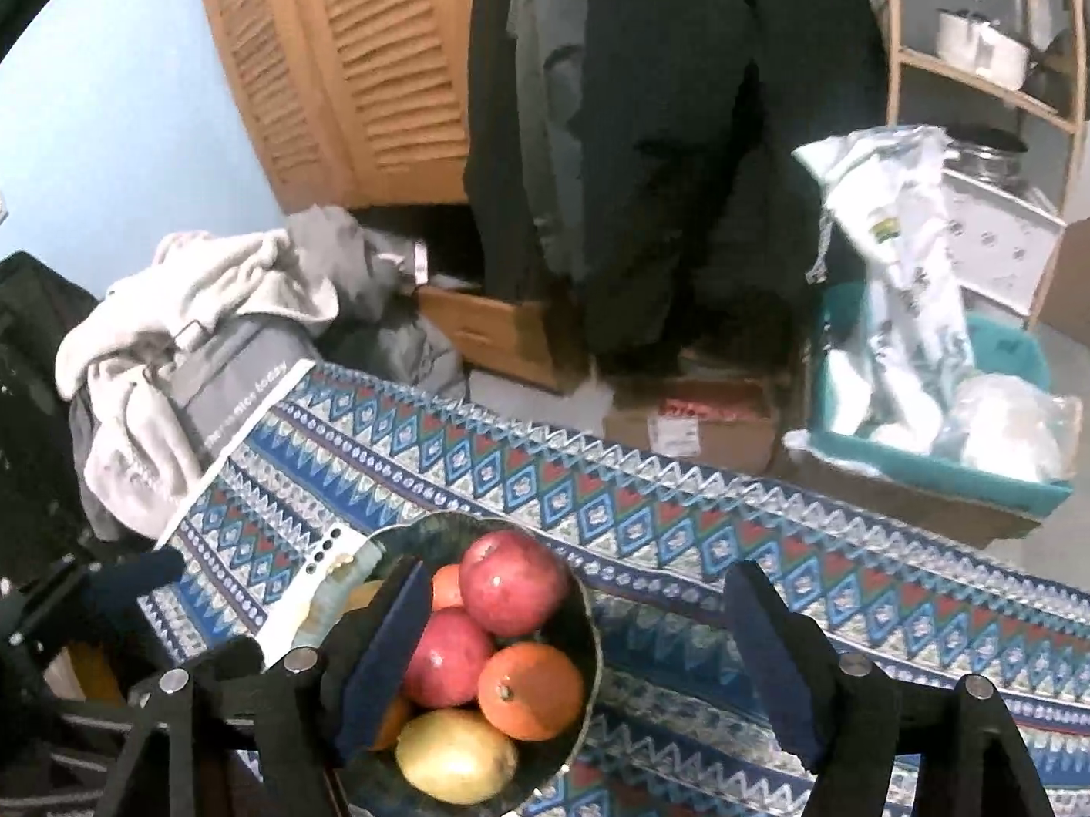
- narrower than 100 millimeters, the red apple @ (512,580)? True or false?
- true
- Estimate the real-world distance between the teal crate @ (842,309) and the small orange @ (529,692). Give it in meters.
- My estimate is 0.532 meters.
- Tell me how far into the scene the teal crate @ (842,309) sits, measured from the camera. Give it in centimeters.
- 50.0 centimeters, roughly.
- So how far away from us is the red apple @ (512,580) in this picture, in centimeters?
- About 27.0 centimeters from the camera.
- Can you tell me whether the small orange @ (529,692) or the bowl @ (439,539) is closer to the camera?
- That's the small orange.
